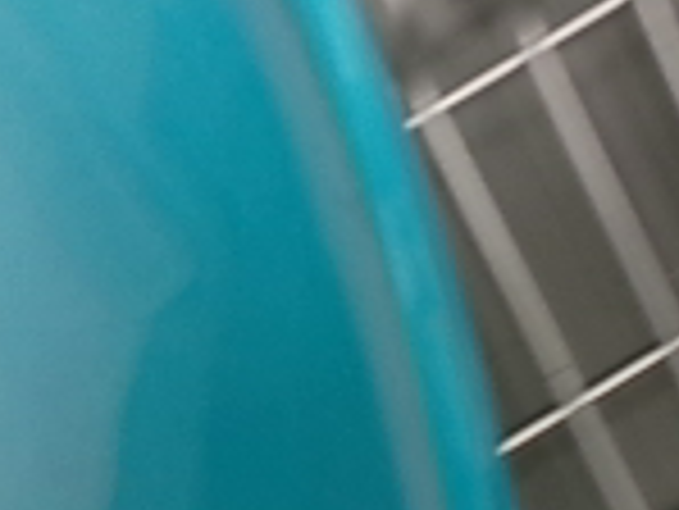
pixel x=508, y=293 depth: 36.1 centimetres.
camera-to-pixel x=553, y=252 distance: 36.1 centimetres.
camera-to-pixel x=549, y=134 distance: 35.9 centimetres.
